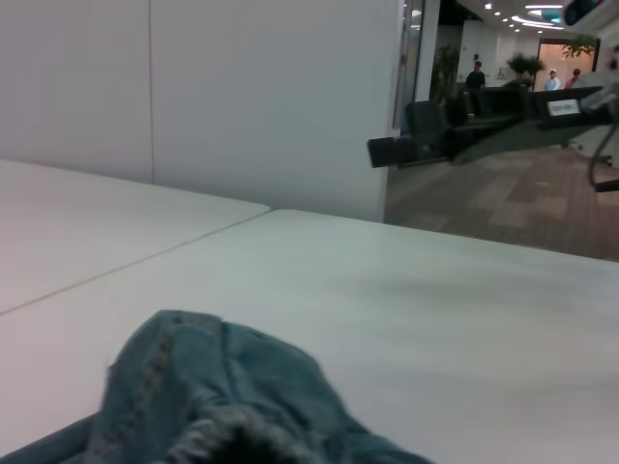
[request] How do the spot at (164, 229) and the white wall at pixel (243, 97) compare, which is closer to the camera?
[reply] spot at (164, 229)
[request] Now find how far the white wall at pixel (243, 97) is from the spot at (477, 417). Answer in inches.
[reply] 24.9
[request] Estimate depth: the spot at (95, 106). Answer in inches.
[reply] 37.9
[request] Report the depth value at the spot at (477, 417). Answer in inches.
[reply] 13.2
